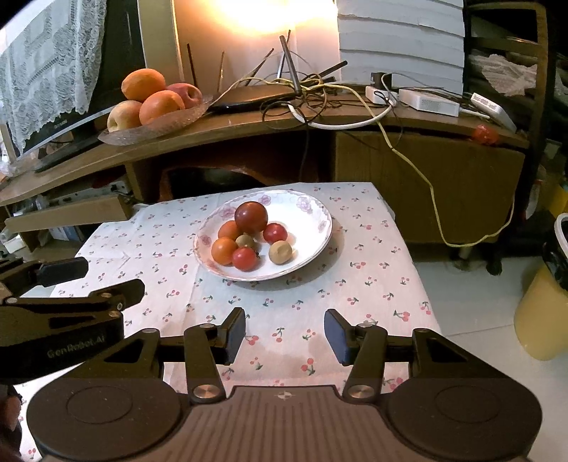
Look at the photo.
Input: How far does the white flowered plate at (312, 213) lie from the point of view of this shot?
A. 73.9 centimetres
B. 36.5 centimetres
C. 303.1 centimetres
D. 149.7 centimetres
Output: B. 36.5 centimetres
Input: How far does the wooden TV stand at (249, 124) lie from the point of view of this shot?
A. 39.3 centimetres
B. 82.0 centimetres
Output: A. 39.3 centimetres
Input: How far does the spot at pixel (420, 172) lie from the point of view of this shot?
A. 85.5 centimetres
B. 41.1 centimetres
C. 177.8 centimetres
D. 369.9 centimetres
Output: B. 41.1 centimetres
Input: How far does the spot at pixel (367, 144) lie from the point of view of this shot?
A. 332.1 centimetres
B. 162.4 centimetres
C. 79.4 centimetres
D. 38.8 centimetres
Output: D. 38.8 centimetres
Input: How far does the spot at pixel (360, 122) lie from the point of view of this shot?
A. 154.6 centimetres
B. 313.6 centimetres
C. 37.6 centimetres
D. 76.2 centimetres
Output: C. 37.6 centimetres
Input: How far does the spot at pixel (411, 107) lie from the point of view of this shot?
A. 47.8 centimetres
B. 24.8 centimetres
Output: A. 47.8 centimetres
